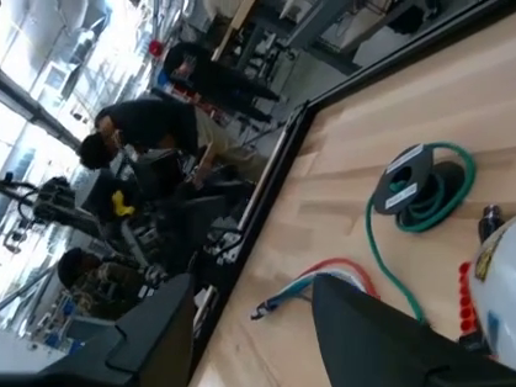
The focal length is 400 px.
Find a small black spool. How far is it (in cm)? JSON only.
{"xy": [413, 179], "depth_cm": 32.0}
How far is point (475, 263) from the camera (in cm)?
16.1
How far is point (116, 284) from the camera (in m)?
2.384
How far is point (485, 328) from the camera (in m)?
0.141
